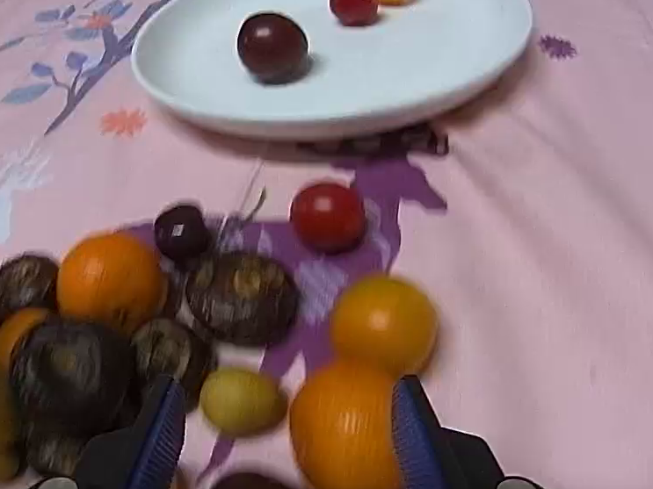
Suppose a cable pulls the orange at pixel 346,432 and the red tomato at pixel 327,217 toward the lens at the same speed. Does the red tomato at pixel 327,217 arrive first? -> No.
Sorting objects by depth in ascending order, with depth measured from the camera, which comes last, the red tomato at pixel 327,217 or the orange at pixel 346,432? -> The red tomato.
